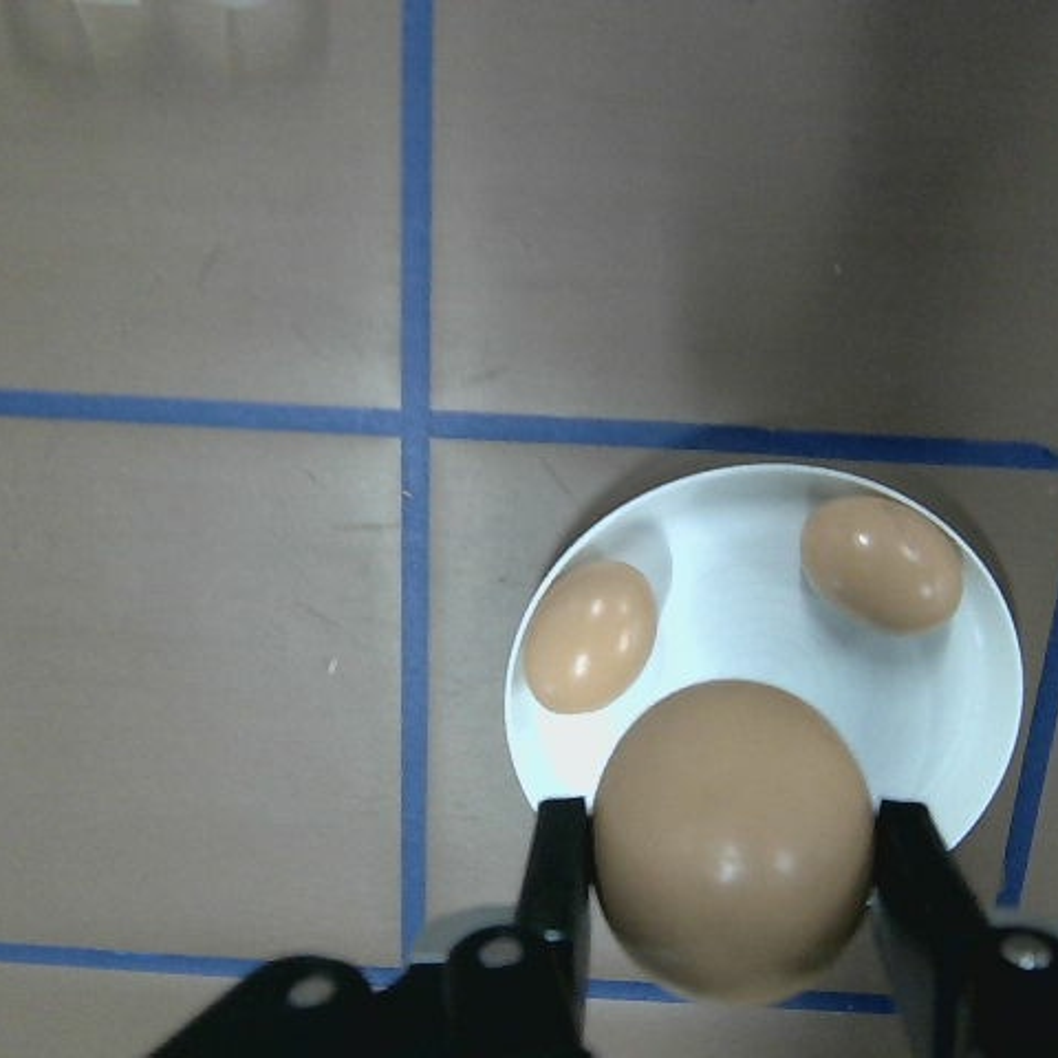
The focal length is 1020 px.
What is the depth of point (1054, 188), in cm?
30.6
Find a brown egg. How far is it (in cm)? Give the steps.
Position in the image: (730, 840)
Edges: (722, 999), (742, 682)
Apparent span = sqrt((742 - 722)**2 + (999 - 682)**2) = 318 px
Real span ~ 4.5 cm
Distance from the camera = focal length * real span / apparent span = 1020 * 4.5 / 318 = 14.4 cm
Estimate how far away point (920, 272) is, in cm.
31.4
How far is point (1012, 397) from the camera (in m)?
0.325
